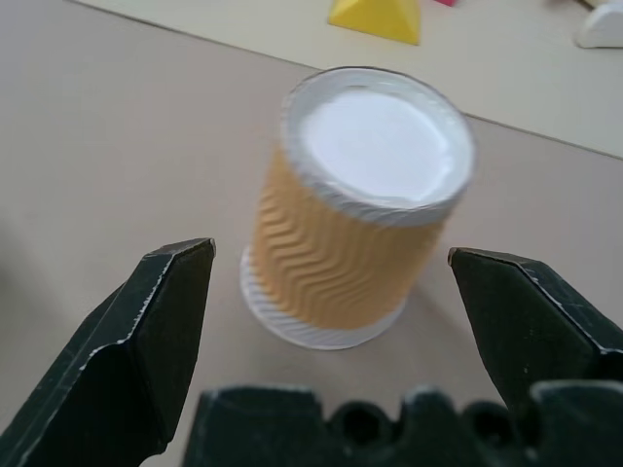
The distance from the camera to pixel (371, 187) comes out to 4.0 inches.
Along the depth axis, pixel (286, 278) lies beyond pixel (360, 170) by 1.0 inches.
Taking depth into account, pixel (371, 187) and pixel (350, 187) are 0.2 inches apart.
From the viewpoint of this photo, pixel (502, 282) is 3.1 inches away.
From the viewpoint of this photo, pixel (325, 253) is 4.5 inches away.
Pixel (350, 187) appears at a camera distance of 3.9 inches.
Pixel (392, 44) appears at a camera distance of 11.0 inches.
